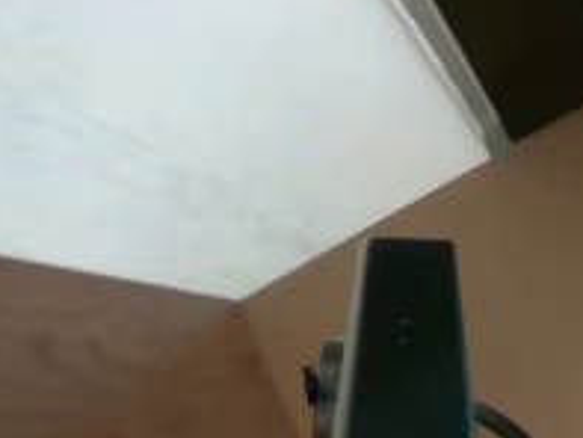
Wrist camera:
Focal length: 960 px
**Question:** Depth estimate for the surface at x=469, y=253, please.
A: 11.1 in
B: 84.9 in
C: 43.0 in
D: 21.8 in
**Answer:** C: 43.0 in

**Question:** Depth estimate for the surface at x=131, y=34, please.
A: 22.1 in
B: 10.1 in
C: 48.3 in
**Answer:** A: 22.1 in

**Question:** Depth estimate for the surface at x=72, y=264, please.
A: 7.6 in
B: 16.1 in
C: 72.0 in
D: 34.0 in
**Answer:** D: 34.0 in

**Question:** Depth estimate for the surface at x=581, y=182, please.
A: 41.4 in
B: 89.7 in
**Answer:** A: 41.4 in

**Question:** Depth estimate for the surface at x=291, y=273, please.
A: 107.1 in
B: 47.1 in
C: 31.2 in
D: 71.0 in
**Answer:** B: 47.1 in

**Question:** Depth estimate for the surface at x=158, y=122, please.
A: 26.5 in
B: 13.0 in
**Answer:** A: 26.5 in

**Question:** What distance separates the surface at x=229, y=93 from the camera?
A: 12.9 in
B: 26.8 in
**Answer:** B: 26.8 in

